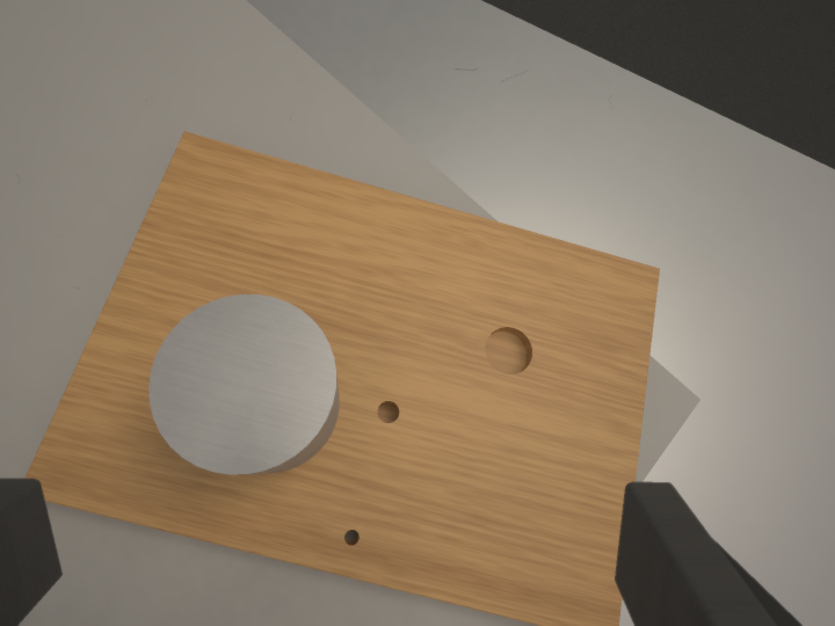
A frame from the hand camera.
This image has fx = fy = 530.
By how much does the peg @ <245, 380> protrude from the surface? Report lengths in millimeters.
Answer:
55 millimetres
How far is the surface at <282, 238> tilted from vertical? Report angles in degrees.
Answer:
90°
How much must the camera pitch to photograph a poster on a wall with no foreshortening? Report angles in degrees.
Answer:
72°
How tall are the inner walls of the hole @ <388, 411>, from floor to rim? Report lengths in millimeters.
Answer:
10 millimetres
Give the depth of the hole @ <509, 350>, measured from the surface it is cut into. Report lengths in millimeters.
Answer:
7 millimetres
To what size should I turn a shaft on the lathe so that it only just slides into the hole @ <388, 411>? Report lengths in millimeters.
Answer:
8 millimetres
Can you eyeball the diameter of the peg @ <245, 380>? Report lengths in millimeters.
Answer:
49 millimetres
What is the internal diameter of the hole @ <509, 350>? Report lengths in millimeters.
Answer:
19 millimetres
